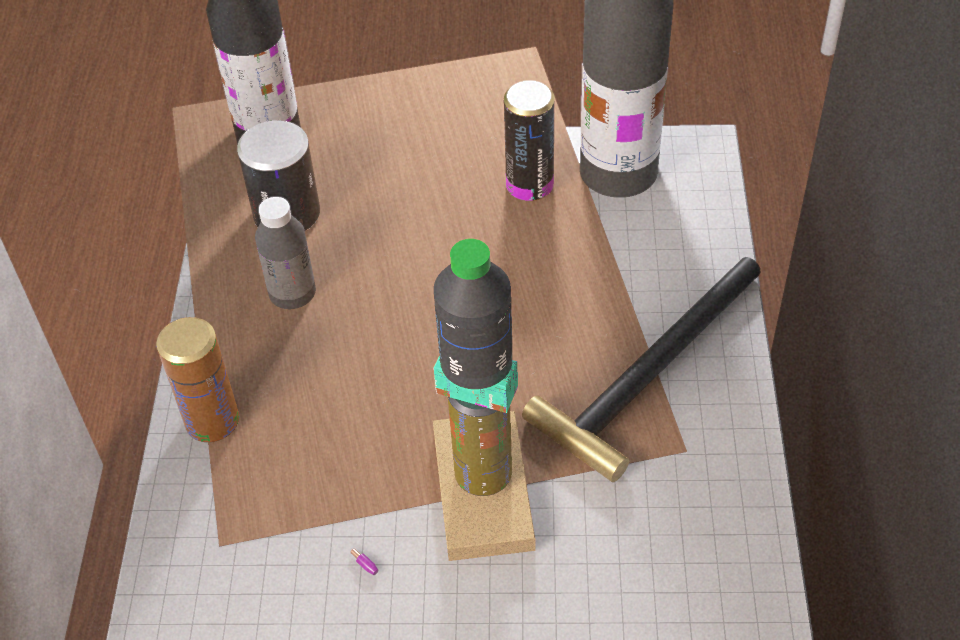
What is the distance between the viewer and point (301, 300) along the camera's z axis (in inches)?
55.77

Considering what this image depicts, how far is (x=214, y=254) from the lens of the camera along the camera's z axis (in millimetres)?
1475

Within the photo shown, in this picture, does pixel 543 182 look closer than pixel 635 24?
No

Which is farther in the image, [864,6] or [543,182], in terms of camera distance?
[543,182]

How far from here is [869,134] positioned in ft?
4.452

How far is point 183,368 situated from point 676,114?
1621 millimetres

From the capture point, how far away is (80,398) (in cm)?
226.0

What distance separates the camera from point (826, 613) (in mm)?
1579

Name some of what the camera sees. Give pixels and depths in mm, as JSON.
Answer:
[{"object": "plug", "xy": [365, 562], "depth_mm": 1221}, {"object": "can", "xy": [480, 447], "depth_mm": 1177}]

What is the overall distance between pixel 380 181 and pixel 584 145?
23.4 centimetres

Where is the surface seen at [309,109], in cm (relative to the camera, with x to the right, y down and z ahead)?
(-20.2, -24.9, 161.6)

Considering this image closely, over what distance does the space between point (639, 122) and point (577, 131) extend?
163 millimetres

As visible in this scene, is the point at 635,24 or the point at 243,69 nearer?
the point at 635,24

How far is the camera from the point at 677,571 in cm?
121.6

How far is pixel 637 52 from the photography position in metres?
1.349

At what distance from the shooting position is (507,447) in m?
1.202

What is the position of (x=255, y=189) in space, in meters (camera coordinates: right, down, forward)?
(-0.236, -0.137, 1.433)

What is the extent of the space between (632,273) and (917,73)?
372 millimetres
